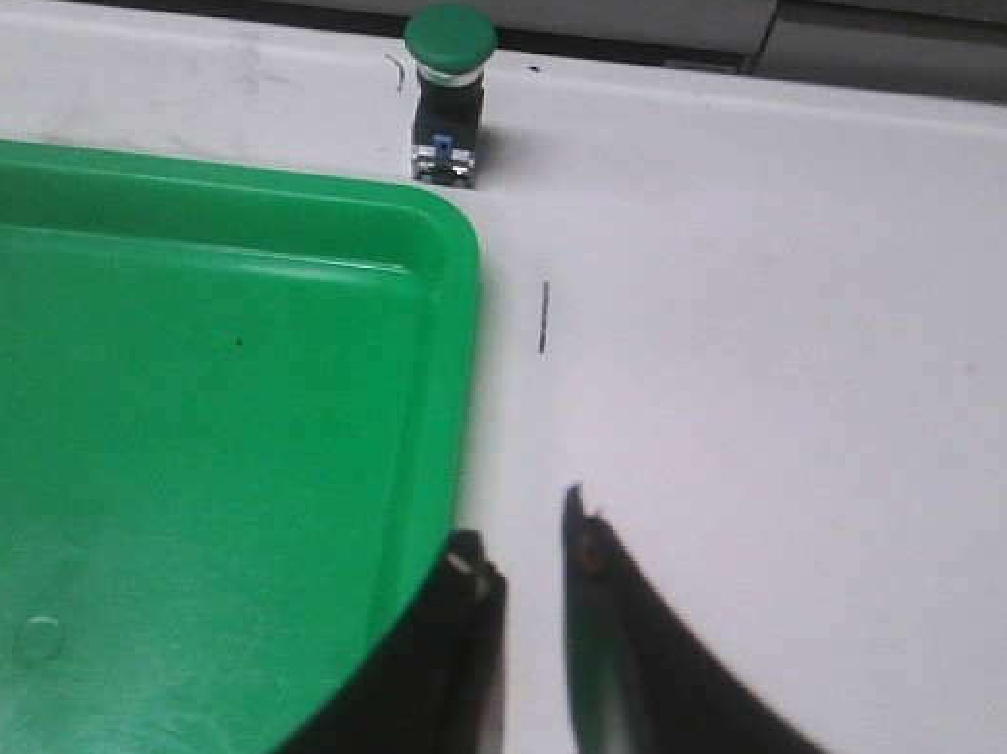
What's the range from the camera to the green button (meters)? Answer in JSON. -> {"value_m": 0.393}
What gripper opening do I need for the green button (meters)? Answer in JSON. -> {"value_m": 0.037}
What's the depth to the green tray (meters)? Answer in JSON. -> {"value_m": 0.378}
